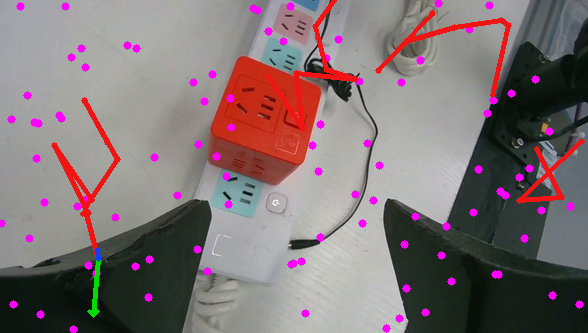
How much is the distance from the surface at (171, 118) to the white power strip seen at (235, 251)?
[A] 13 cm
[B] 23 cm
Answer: A
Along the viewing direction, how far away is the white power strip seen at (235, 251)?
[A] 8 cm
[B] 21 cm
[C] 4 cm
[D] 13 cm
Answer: B
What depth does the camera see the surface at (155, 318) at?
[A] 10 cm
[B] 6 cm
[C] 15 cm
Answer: A
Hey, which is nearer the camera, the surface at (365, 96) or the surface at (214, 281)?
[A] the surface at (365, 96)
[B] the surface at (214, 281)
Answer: B
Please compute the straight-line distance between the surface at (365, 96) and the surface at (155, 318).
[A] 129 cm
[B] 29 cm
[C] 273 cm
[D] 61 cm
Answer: B
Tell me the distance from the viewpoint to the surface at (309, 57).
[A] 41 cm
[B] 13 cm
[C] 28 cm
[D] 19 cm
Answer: C
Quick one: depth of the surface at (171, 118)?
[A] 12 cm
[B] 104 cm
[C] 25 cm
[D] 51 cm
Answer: C
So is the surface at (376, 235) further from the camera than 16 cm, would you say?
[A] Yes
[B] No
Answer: A
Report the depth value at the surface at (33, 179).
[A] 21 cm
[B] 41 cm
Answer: A
